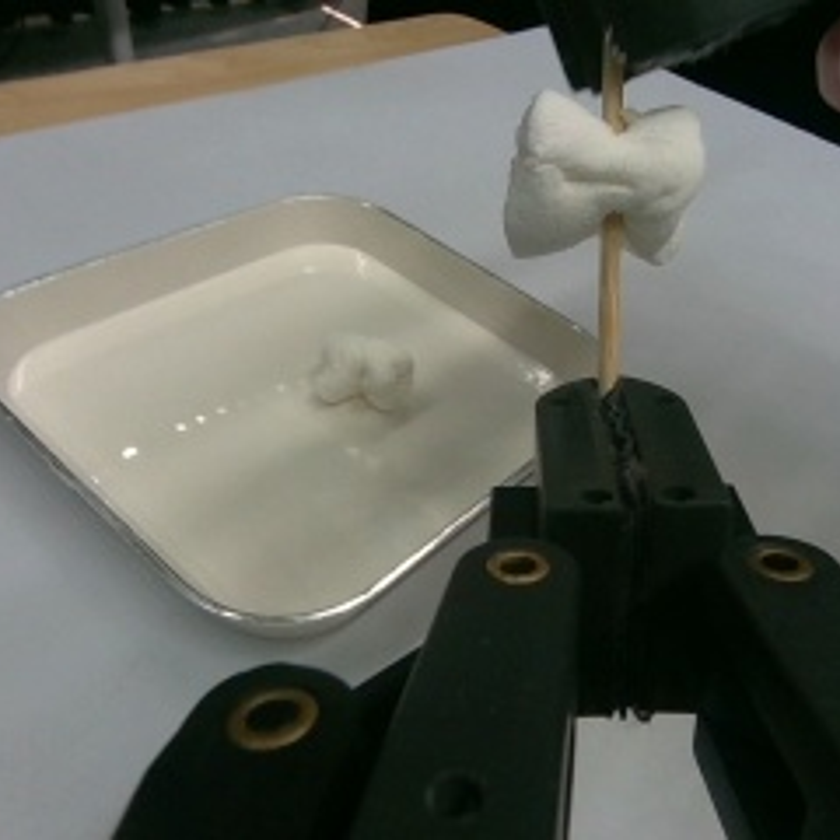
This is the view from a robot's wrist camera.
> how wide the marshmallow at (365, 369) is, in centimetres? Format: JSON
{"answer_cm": 1.8}
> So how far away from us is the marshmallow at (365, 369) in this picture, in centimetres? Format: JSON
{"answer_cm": 23.5}
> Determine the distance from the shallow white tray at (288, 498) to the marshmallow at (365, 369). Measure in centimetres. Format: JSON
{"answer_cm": 5.0}
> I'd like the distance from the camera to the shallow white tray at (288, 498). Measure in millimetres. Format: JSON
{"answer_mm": 206}
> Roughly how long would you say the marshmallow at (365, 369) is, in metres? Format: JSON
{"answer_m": 0.028}
